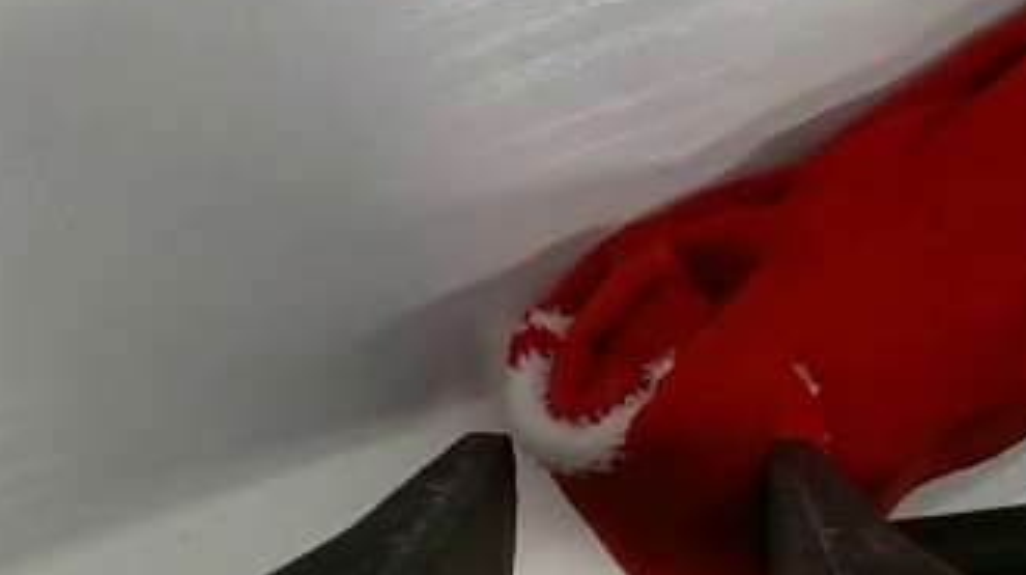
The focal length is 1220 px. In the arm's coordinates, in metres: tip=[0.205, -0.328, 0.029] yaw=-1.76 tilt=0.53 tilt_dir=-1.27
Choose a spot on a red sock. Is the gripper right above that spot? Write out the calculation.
Red sock: pixel (906, 296)
Spot straight below the gripper: (617, 429)
Error right in the image: about 0.048 m
Error up in the image: about 0.001 m
Image right, in the arm's axes = (cos(yaw), sin(yaw)) = (cos(-1.76), sin(-1.76)) = (-0.188, -0.982)
Image up, in the arm's axes = (-sin(yaw), cos(yaw)) = (0.982, -0.188)
Move = error right * image right + error up * image up = 0.048 * (-0.188, -0.982) + 0.001 * (0.982, -0.188) = (-0.008, -0.047) m
New position = tip + move = (0.205, -0.328) + (-0.008, -0.047) = (0.197, -0.375) m
Distance to move = sqrt((-0.008)^2 + (-0.047)^2) = 0.048 m
Lined up (within 0.02 m)? 0.048 >= 0.02, so no
